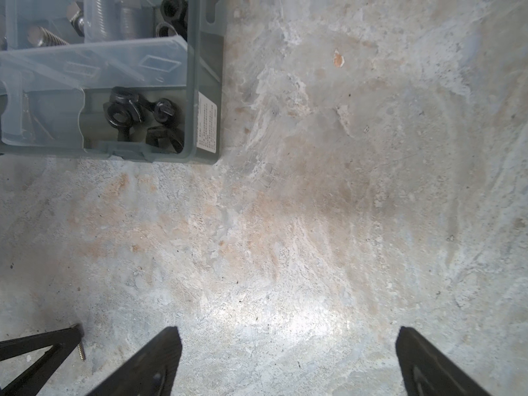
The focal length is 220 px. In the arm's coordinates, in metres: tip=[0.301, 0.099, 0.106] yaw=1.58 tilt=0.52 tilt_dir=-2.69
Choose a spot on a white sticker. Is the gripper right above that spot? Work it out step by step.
White sticker: pixel (206, 120)
Where the gripper would land: (311, 277)
Offset right in the image ≈ -0.072 m
Offset up in the image ≈ 0.115 m
Image right, in the arm's axes = (cos(yaw), sin(yaw)) = (cos(1.58), sin(1.58)) = (-0.009, 1.000)
Image up, in the arm's axes = (-sin(yaw), cos(yaw)) = (-1.000, -0.009)
Move = offset right * image right + offset up * image up = -0.072 * (-0.009, 1.000) + 0.115 * (-1.000, -0.009) = (-0.114, -0.073) m
Goal = tip + move = (0.301, 0.099) + (-0.114, -0.073) = (0.187, 0.026) m
Distance to move = sqrt((-0.114)^2 + (-0.073)^2) = 0.135 m
Lined up (within 0.02 m)? 0.135 >= 0.02, so no
